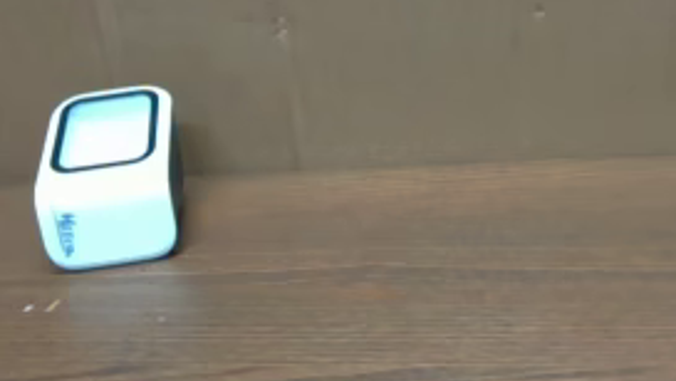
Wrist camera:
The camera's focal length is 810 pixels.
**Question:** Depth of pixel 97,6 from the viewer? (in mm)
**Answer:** 637 mm

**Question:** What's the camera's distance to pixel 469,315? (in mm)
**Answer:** 445 mm

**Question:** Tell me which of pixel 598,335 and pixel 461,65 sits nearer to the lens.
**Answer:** pixel 598,335

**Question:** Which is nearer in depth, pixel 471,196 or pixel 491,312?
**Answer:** pixel 491,312

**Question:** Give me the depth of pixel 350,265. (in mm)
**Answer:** 511 mm

